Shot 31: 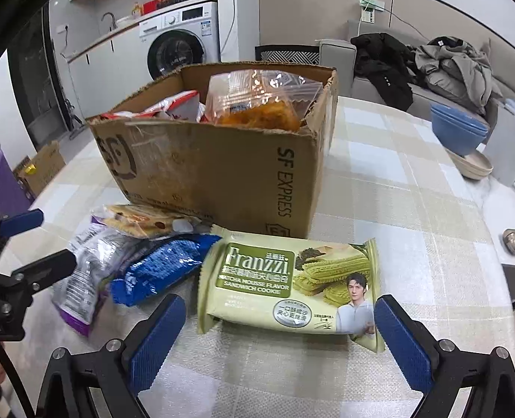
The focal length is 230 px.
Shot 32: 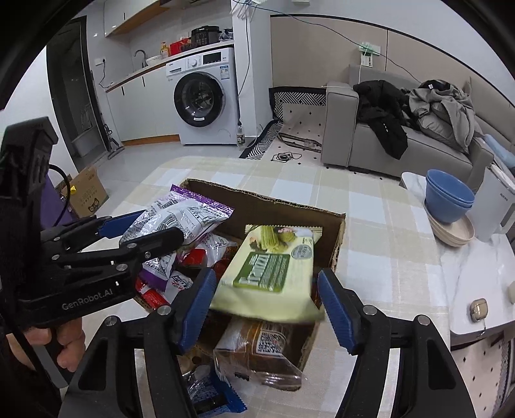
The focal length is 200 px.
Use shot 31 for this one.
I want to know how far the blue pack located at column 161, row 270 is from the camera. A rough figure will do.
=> The depth is 15 centimeters.
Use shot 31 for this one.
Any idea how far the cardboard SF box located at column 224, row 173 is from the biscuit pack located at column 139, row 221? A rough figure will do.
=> About 8 centimeters apart.
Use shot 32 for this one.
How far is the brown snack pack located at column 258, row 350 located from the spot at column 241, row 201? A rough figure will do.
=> Straight line: 18 centimeters.
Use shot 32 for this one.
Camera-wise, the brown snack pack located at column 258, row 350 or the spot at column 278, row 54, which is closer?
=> The brown snack pack located at column 258, row 350 is nearer the lens.
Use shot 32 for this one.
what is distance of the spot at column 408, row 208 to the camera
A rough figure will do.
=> 38 centimeters, roughly.
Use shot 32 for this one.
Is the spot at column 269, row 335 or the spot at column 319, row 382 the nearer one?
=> Pretty sure it's the spot at column 269, row 335.
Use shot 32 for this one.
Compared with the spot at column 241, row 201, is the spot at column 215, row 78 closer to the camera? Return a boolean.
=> False
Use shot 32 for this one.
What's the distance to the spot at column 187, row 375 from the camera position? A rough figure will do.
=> About 16 centimeters from the camera.
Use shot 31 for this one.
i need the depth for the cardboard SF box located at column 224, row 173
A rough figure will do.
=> 16 centimeters.
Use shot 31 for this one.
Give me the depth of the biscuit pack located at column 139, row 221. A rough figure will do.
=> 16 centimeters from the camera.
